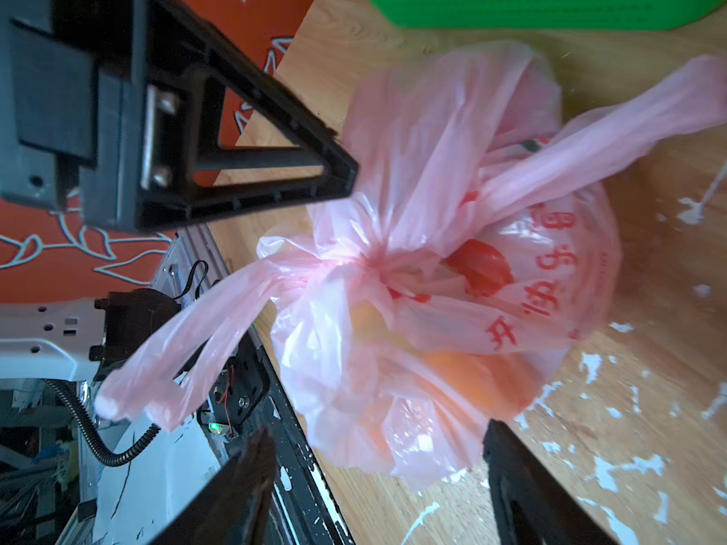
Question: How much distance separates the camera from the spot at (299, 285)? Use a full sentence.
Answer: The camera sees the spot at (299, 285) at a depth of 5.9 inches.

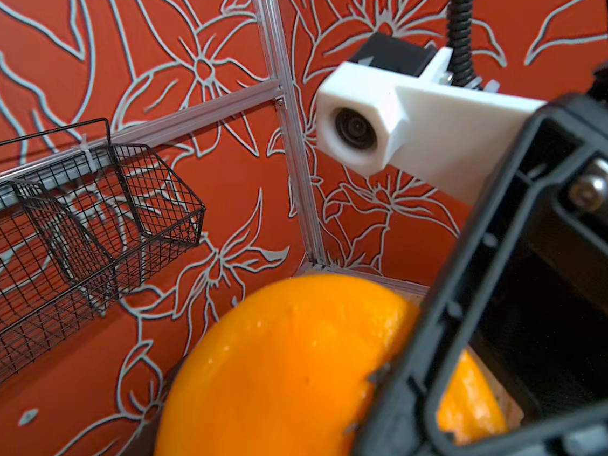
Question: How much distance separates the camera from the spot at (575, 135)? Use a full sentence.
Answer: The camera sees the spot at (575, 135) at a depth of 2.6 inches.

